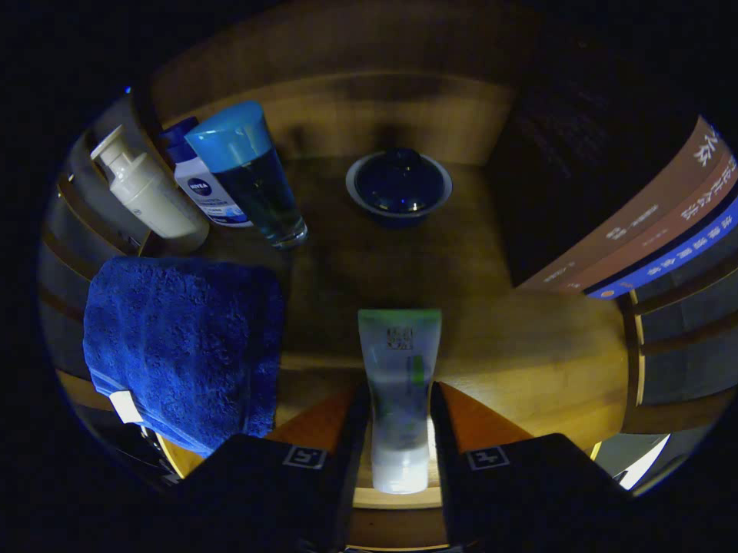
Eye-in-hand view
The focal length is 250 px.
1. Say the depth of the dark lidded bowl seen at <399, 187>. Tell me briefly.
Close to 15.8 cm.
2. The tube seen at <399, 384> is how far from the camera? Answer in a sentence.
The camera is 13.3 cm from the tube seen at <399, 384>.
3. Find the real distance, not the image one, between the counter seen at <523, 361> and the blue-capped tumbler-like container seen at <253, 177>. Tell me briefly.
Just about 22.9 cm.
